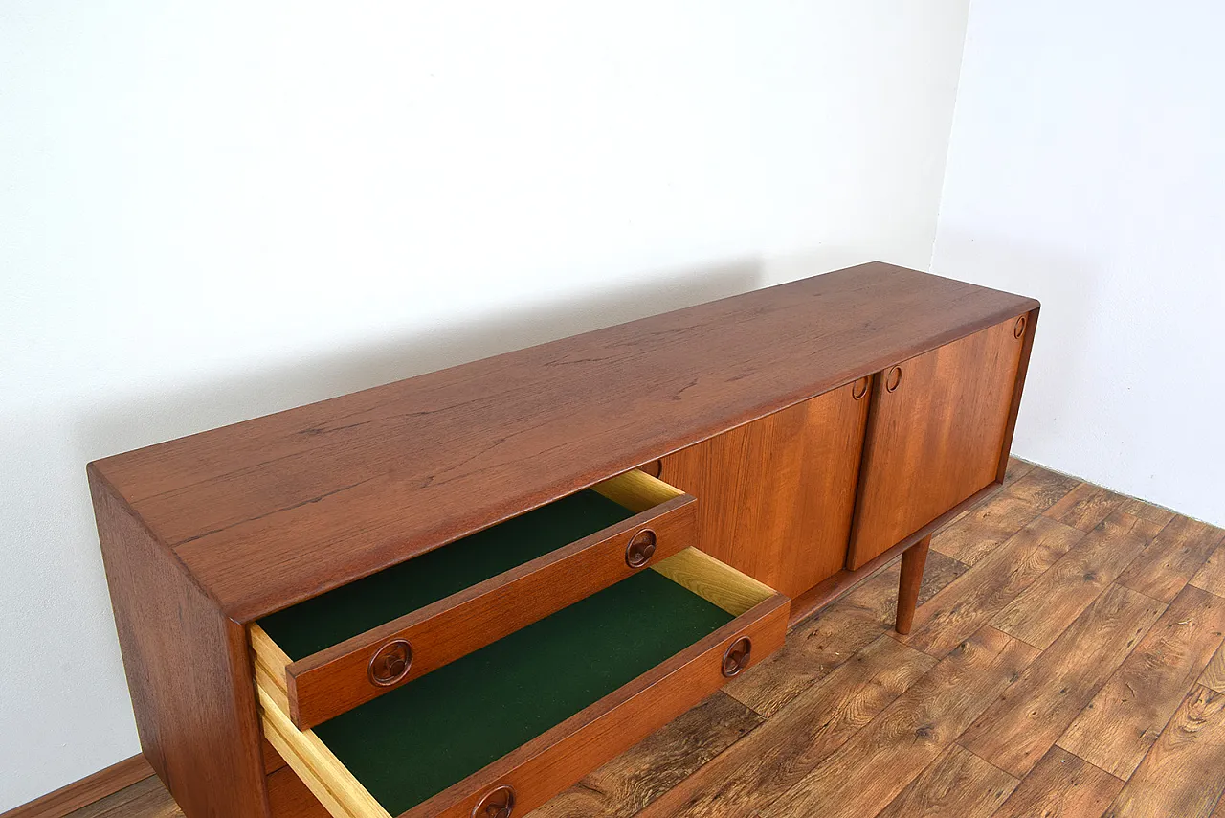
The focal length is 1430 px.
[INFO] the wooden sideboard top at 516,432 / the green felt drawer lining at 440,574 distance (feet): 0.7
